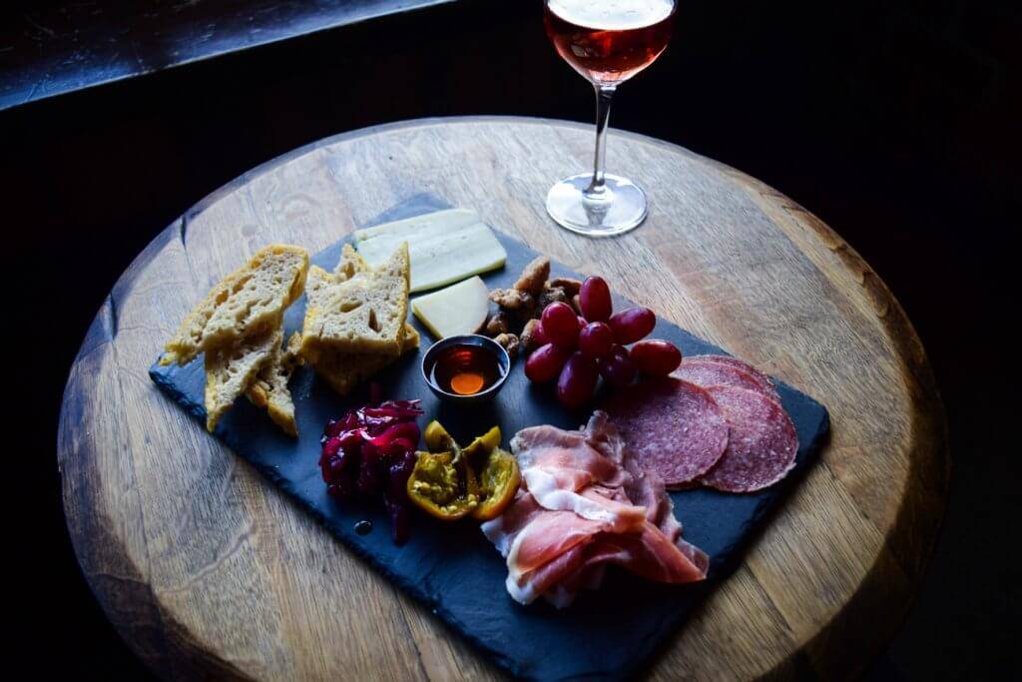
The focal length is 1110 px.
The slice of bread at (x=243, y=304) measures 1.7 in across.
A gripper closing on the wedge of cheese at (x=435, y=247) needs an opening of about 2.1 in.
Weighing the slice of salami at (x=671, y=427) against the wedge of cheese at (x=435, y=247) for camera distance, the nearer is the slice of salami.
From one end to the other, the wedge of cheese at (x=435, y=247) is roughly 4.2 in.
